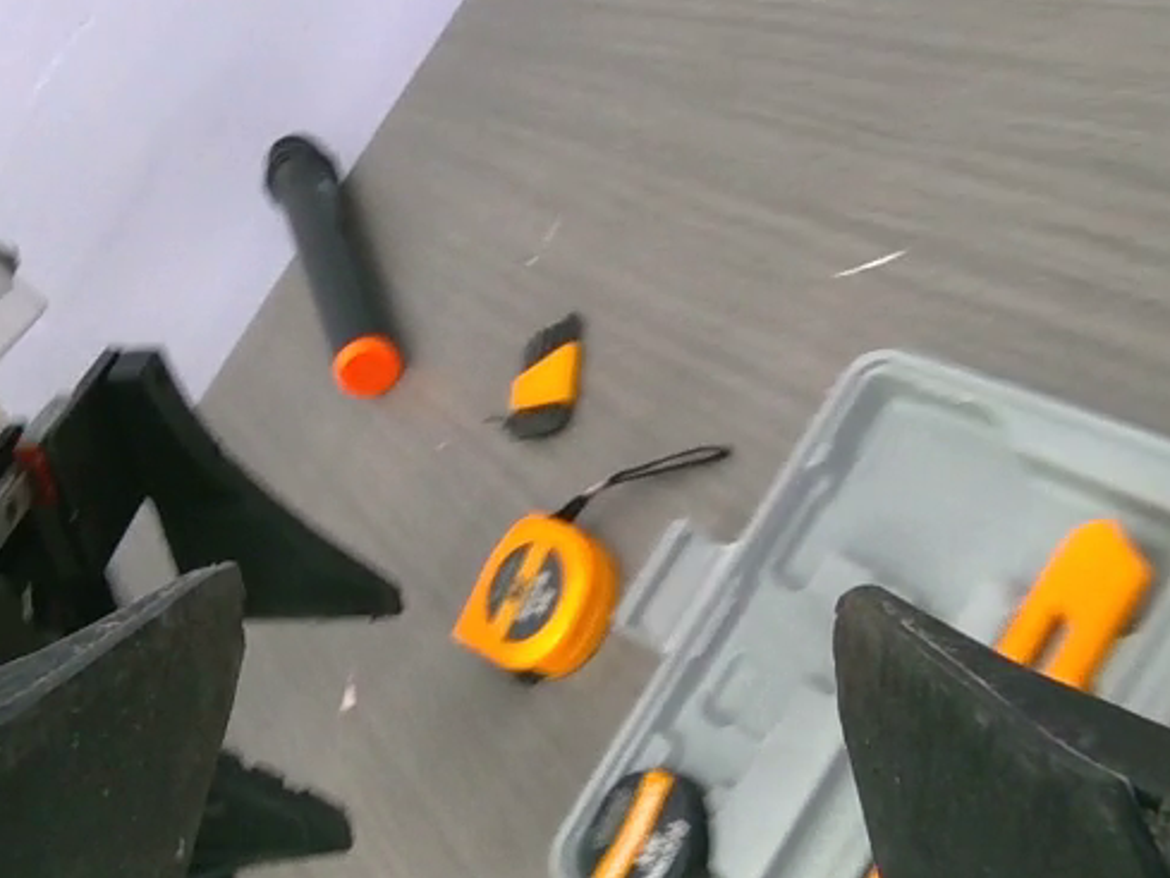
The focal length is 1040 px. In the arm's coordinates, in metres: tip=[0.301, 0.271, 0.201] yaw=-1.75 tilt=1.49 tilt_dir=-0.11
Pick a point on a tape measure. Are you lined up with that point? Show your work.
Tape measure: pixel (544, 599)
Going straight down, the gripper lands at: (999, 852)
Error right in the picture ≈ -0.138 m
Error up in the picture ≈ 0.109 m
Picture right, in the arm's axes = (cos(yaw), sin(yaw)) = (cos(-1.75), sin(-1.75)) = (-0.178, -0.984)
Picture up, in the arm's axes = (-sin(yaw), cos(yaw)) = (0.984, -0.178)
Move = error right × picture right + error up × picture up = -0.138 × (-0.178, -0.984) + 0.109 × (0.984, -0.178) = (0.132, 0.116) m
New position = tip + move = (0.301, 0.271) + (0.132, 0.116) = (0.433, 0.387) m
Length of the move = √(0.132² + 0.116²) = 0.176 m
Lined up (within 0.02 m)? 0.176 ≥ 0.02, so no
